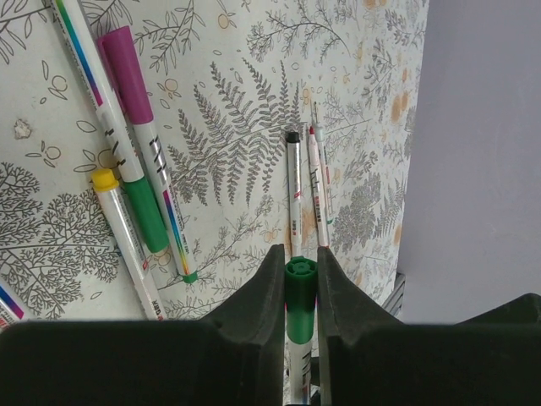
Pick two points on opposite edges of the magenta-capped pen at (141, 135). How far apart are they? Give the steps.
True span ≈ 13.6 cm
Opposite edges: (112, 31), (183, 280)
Span in pixels = √((183 - 112)² + (280 - 31)²) = 259 px
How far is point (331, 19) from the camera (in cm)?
32.5
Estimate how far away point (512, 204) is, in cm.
63.0
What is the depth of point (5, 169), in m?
0.14
